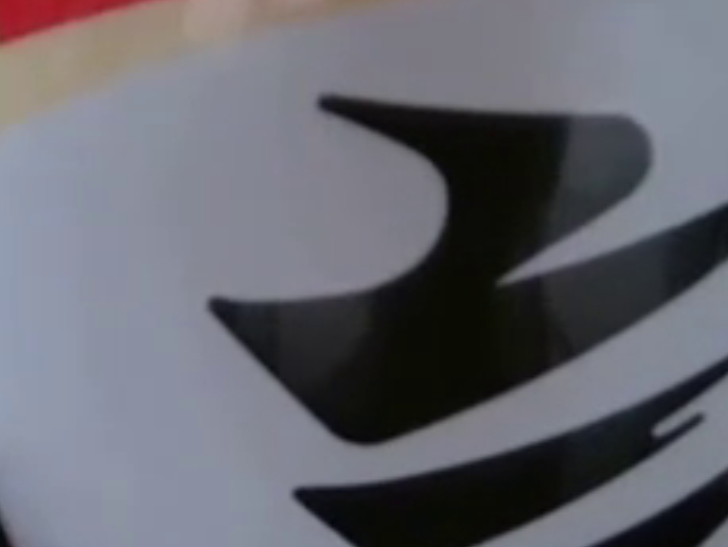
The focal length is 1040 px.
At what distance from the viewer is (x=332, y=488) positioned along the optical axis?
0.065 metres

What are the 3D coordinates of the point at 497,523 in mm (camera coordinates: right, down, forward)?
(8, 16, 68)

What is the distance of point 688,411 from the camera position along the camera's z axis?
0.220 ft

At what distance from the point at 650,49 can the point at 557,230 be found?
11 millimetres

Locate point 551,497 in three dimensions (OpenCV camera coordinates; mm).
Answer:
(12, 14, 67)

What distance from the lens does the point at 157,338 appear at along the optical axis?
6.2 centimetres

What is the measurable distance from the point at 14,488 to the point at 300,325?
0.029m

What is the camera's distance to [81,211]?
2.33 inches

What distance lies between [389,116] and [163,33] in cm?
1.3

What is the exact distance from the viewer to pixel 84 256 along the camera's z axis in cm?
6.0

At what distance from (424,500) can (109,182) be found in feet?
0.092

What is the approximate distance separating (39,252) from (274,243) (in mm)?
15

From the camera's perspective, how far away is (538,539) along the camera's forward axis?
0.069 m

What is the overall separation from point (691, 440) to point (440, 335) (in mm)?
19

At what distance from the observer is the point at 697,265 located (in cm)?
6.3

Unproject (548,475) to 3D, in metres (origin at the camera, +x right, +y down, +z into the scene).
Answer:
(0.011, 0.013, 0.066)

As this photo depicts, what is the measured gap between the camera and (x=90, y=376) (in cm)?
6.4

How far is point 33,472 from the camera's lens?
0.071m
